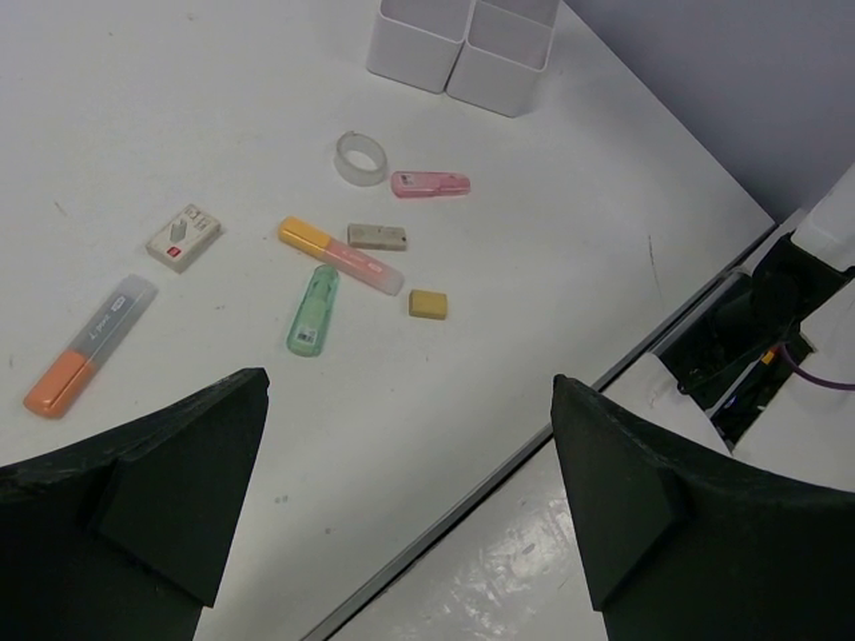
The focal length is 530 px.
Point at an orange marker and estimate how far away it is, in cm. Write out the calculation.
Location: (72, 370)
Edge pixels: (37, 413), (149, 282)
Size in pixels = sqrt((149 - 37)^2 + (413 - 282)^2) = 172 px
True size: about 11.8 cm
Distance from the camera = focal length * true size / size in pixels = 530 * 11.8 / 172 = 36.4 cm
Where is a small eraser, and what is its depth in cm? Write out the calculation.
Location: (179, 243)
Edge pixels: (161, 261), (206, 214)
Size in pixels = sqrt((206 - 161)^2 + (261 - 214)^2) = 65 px
True size: about 5.4 cm
Distance from the camera = focal length * true size / size in pixels = 530 * 5.4 / 65 = 44.0 cm
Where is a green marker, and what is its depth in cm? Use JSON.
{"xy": [307, 334], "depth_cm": 42.3}
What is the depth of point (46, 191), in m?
0.421
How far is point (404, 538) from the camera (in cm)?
39.1
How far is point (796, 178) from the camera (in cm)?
69.6
